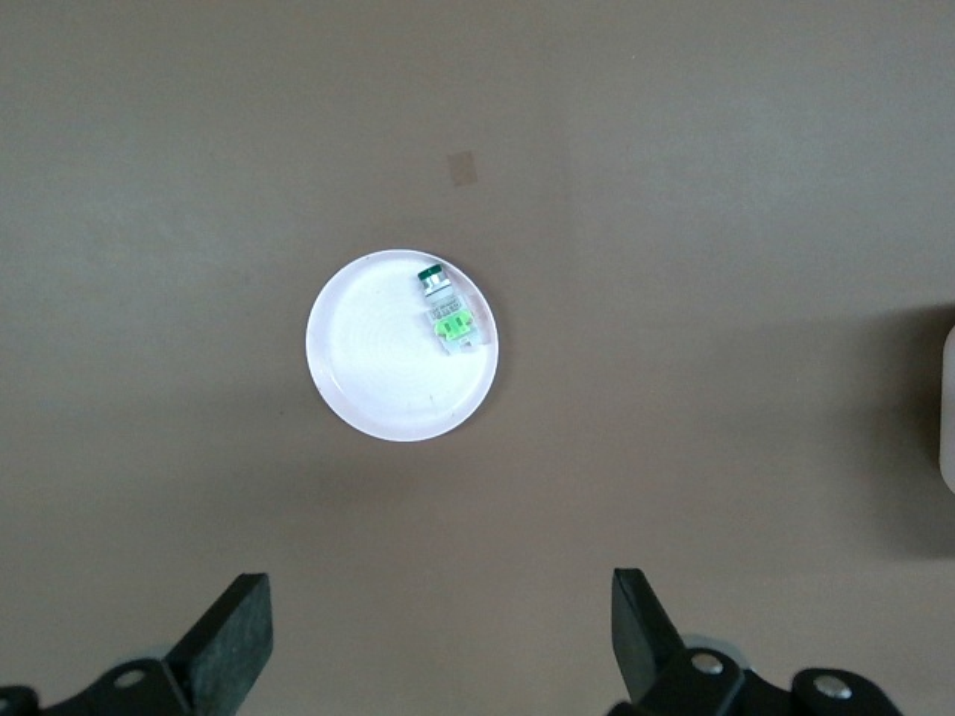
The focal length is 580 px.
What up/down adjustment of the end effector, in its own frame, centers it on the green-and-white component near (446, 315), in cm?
The gripper should go 7.5 centimetres up.

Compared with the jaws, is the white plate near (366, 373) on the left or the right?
Left, judging by the image.

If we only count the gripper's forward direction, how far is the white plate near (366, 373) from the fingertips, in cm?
40.9 centimetres in the pointing direction.

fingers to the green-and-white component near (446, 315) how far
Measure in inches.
Approximately 15.1 inches.

